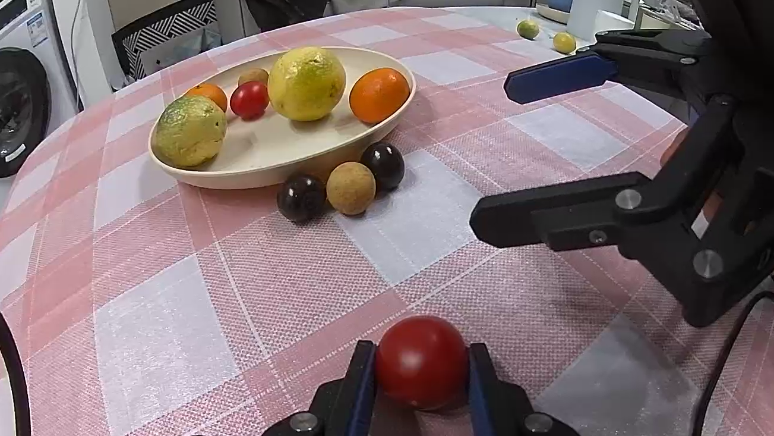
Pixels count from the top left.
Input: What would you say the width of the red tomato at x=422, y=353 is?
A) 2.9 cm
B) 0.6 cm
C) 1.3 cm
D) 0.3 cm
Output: A) 2.9 cm
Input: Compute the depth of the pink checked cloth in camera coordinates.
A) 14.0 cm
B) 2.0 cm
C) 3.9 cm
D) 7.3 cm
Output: A) 14.0 cm
